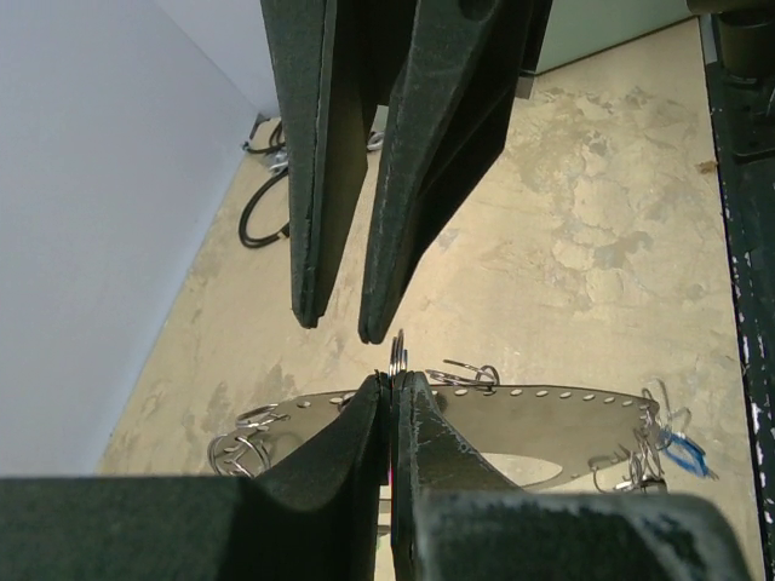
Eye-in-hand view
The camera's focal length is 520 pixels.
1. How far do the fingertips need to slide left or right to match up with the point at (683, 454)? I need it in mm. Tell me briefly.
Close to 170 mm to the right.
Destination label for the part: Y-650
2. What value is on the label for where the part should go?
The label says the part should go to Y-650.
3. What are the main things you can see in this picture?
There are dark gripper fingers, a flat metal plate with holes, some wire rings, a bit of blue material, a black cable, a beige floor and a pale wall.
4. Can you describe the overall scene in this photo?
Dark gripper fingers reach in from the top and bottom of the view, above a worn, patchy beige floor. A flat metal plate with small holes and wire rings lies between them and the floor, and a pale wall rises on the left. A black cable lies on the floor in the background.
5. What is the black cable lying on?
The beige floor
